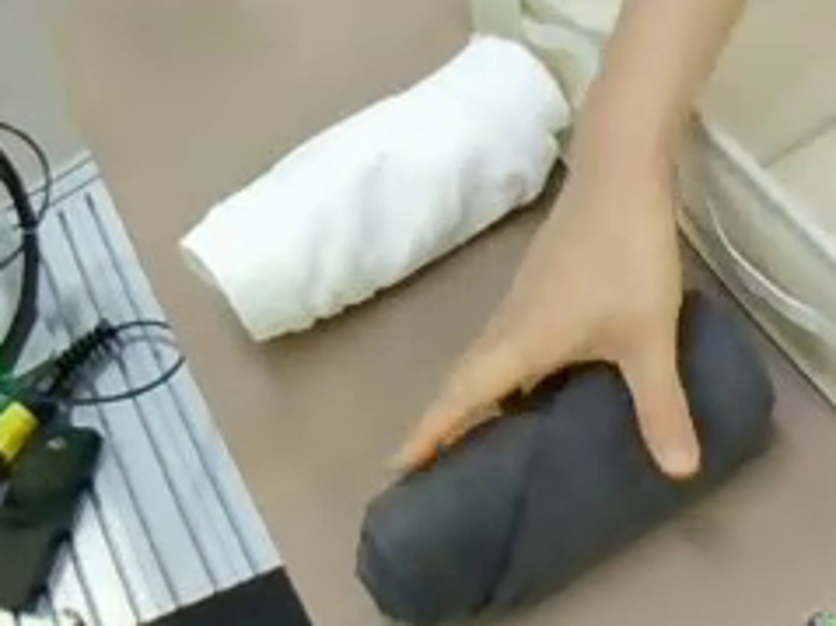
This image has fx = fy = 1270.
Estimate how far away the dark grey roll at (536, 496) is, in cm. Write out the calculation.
Real size ≈ 20.9 cm
Endpoints: (376, 598), (757, 356)
Size in the image = sqrt((757 - 376)^2 + (598 - 356)^2) = 451 px
Distance from the camera = focal length * real size / size in the image = 1270 * 20.9 / 451 = 58.9 cm
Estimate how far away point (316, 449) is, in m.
0.701
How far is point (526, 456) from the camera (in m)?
0.570
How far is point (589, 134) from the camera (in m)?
0.548
